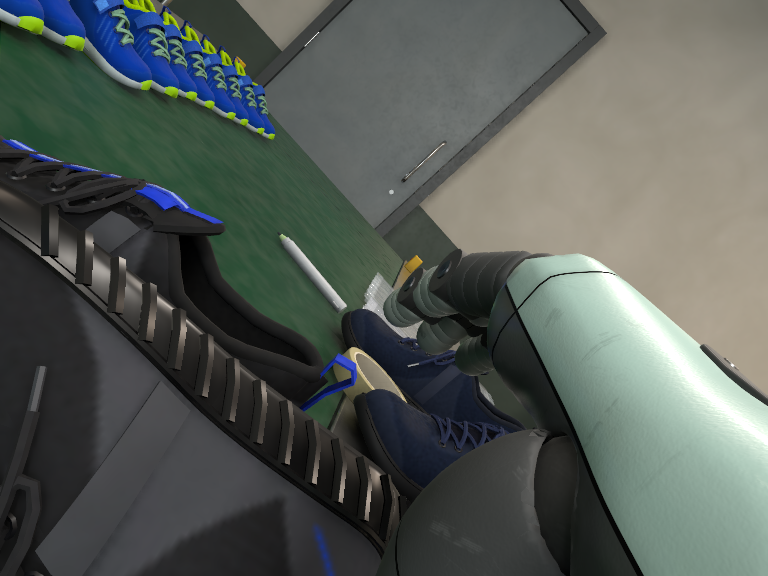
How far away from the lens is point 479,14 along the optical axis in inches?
119.94

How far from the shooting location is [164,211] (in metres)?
0.284

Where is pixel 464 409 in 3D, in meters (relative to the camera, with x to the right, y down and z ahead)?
(0.090, 0.136, 0.702)

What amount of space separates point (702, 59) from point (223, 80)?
2700mm

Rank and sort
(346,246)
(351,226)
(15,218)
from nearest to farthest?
1. (15,218)
2. (346,246)
3. (351,226)

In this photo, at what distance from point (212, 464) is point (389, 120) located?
120.99 inches

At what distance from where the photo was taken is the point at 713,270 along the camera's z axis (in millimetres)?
3161

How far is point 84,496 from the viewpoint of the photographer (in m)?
0.178

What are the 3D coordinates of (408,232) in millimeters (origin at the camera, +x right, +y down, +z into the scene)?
(127, -287, 3242)

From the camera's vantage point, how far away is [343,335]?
72.9 centimetres

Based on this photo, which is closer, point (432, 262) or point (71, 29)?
point (71, 29)

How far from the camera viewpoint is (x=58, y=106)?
1.832 ft

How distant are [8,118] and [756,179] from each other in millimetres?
3396

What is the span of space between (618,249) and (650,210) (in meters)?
0.245

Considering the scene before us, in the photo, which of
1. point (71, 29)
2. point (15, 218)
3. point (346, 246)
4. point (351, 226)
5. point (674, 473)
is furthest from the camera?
point (351, 226)

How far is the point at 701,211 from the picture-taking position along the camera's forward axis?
3128mm

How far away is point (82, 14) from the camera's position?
74.2 centimetres

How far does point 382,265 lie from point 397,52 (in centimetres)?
190.3

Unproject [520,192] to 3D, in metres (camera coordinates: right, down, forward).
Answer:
(0.692, -0.484, 3.179)

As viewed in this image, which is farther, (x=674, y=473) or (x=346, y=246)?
(x=346, y=246)

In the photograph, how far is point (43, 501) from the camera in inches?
6.89

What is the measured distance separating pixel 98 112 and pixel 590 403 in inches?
25.92

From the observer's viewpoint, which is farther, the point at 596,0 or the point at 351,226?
the point at 596,0
